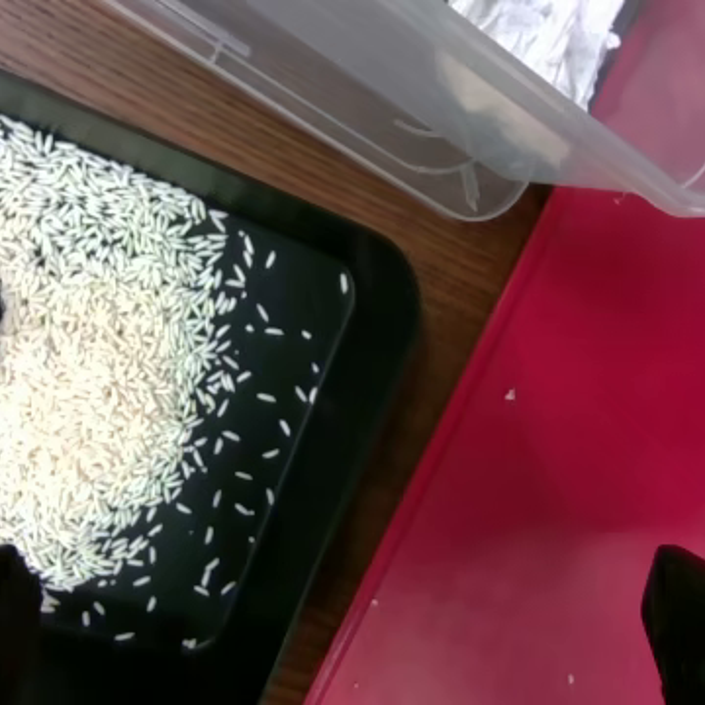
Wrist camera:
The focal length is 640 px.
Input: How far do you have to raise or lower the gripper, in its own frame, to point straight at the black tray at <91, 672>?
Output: It's 5.6 in down in the gripper's frame.
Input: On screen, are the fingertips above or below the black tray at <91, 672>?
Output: The fingertips appear above the black tray at <91, 672> in the camera image.
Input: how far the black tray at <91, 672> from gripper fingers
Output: 7.6 in in a straight line.
